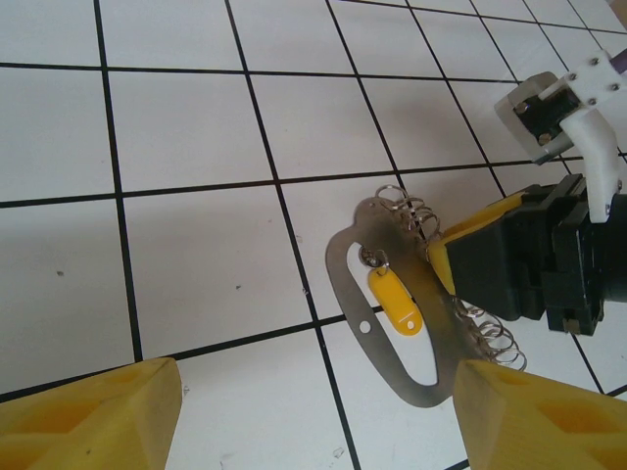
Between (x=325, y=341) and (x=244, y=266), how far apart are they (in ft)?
0.22

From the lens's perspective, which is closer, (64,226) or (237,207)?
(64,226)

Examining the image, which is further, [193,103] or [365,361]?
[193,103]

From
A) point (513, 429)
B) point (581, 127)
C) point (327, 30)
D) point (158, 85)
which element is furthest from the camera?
point (327, 30)

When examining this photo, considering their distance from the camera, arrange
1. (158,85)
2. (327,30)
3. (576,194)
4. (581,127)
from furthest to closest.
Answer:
(327,30) → (158,85) → (576,194) → (581,127)

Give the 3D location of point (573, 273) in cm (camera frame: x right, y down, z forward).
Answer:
(12.0, 1.7, 17.6)

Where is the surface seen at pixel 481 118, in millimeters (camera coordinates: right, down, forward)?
(162, -113, 368)

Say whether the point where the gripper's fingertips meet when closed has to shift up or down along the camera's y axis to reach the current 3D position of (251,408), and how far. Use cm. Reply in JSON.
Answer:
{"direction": "down", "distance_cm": 5.7}

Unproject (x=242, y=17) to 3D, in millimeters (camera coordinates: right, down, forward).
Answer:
(-59, -186, 325)

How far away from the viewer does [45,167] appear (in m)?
0.22

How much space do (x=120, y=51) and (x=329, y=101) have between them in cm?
15.8

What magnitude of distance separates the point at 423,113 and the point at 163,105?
0.718 feet

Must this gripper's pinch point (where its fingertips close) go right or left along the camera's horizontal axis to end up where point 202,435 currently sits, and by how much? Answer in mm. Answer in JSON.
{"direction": "left", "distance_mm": 56}

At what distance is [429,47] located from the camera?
1.283 ft

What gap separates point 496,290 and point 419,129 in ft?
0.56

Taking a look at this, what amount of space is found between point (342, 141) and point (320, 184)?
0.05m

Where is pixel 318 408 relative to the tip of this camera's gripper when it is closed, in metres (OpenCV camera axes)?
(0.003, 0.061, 0.121)

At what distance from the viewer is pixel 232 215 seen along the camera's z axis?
24.7 centimetres

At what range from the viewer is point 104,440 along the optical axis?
0.203 feet

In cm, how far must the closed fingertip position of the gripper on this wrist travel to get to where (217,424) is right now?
13.0

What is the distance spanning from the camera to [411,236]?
28.4cm

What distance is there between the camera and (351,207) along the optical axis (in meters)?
0.28

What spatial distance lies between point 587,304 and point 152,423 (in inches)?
7.51

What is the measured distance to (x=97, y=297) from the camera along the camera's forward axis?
0.668ft

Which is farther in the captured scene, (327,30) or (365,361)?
(327,30)

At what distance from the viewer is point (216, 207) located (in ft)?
0.81

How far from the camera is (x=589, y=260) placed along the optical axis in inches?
7.14
